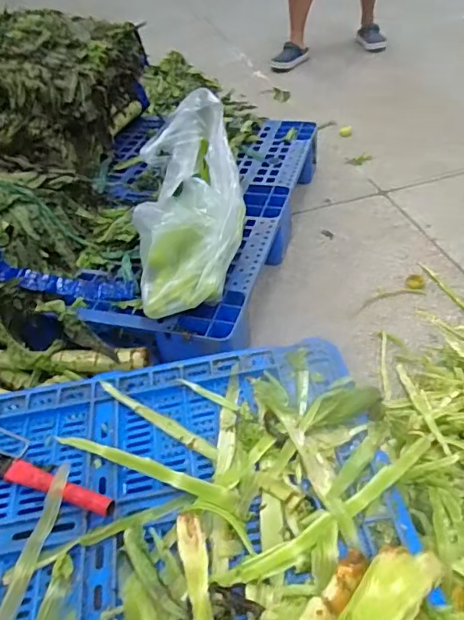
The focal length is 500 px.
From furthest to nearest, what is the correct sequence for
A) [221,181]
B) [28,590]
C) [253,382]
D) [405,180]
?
[405,180], [221,181], [253,382], [28,590]

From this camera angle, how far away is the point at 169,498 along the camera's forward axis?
0.513 meters

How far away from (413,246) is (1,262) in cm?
100.3

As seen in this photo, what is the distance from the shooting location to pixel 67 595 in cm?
45.4

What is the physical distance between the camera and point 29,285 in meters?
1.058

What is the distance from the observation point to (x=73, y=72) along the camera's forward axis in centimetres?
137.9

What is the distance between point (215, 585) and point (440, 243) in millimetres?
1141

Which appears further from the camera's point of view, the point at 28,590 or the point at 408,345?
the point at 408,345

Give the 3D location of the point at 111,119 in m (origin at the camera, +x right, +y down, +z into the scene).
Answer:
(-0.374, -0.591, 1.556)

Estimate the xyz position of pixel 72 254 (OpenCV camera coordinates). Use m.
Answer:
(-0.370, -0.128, 1.163)

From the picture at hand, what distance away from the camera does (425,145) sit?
1723 millimetres

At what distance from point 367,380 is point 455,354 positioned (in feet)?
0.657

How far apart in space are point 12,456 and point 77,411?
8.3 cm

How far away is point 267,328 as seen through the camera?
1.152 metres

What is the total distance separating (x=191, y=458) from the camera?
540 mm

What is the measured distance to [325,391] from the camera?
0.572m

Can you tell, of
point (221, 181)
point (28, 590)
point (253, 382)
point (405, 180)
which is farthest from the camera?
point (405, 180)

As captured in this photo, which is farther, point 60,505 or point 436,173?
point 436,173

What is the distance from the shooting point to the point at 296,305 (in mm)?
1209

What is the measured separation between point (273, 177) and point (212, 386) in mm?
915

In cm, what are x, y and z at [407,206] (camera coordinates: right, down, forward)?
(51.8, -30.5, 147.4)

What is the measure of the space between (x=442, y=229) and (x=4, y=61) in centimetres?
128.2

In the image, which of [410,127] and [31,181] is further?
[410,127]
